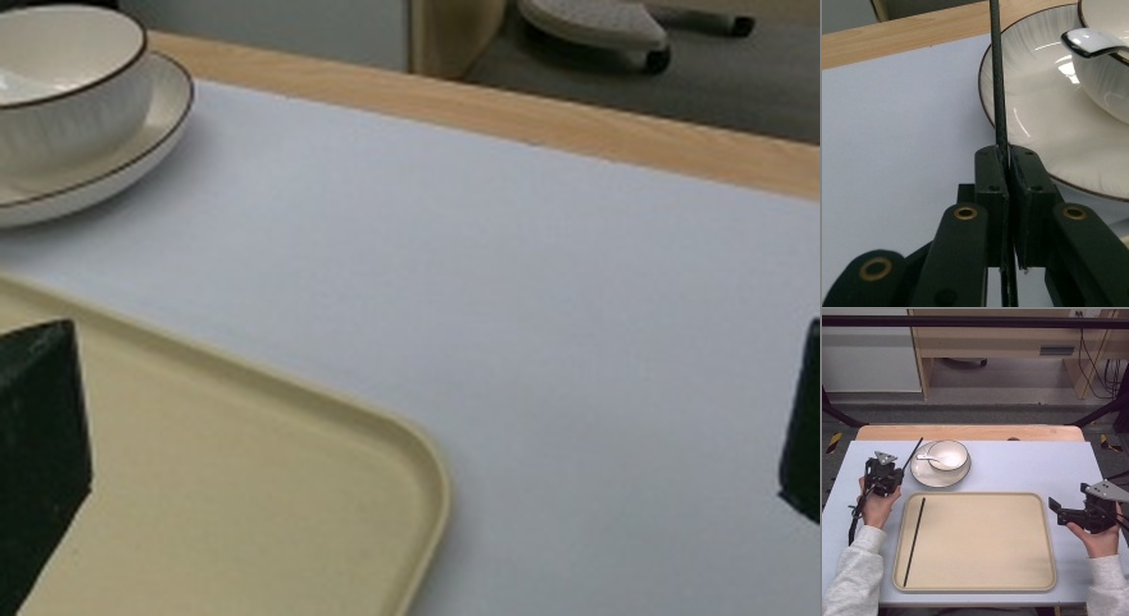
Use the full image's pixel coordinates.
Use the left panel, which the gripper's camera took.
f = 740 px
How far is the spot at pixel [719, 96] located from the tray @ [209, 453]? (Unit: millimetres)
Around 1615 mm

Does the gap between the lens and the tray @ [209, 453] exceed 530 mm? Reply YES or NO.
NO

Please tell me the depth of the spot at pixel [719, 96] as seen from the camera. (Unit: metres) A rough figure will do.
Around 1.61 m

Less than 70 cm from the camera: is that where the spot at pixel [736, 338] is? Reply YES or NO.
YES

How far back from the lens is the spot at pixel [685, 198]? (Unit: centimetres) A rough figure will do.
Around 37 cm

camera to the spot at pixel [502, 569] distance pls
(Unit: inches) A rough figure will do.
Around 9 in

